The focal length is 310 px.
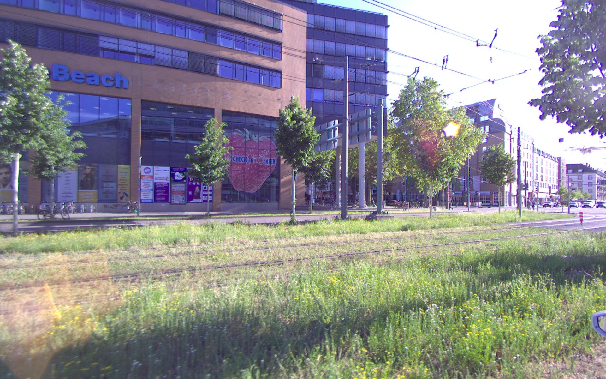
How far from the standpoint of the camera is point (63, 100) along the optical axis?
20.6 meters

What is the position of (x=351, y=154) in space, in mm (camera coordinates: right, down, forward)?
(8519, -6644, 57191)

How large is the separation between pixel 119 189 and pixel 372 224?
24921 millimetres

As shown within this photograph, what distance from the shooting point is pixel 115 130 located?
29.2m

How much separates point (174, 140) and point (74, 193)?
31.8 feet

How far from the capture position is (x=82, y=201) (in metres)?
28.2

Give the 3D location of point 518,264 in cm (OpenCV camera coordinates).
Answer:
(425, 140, 620)

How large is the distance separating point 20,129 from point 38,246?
4700 millimetres

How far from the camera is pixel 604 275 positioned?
5.30 m

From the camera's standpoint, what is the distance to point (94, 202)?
28.5m

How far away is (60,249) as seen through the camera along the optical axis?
9.03 metres

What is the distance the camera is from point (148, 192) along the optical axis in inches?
1190

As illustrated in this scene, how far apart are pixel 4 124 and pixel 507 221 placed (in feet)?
82.5

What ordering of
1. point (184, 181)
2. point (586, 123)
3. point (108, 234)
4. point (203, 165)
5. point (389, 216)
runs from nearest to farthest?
1. point (586, 123)
2. point (108, 234)
3. point (389, 216)
4. point (203, 165)
5. point (184, 181)

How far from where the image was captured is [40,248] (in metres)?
8.97

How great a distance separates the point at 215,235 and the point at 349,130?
13989mm

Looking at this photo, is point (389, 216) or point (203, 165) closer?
point (389, 216)

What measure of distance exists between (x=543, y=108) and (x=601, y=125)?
1.02 metres

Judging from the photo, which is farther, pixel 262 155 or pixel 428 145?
pixel 262 155

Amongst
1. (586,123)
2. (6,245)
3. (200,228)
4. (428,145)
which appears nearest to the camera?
(586,123)

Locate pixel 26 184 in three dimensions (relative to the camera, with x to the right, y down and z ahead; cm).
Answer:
(-2383, -56, 2654)

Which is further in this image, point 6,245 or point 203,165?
point 203,165

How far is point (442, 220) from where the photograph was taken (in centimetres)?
1793
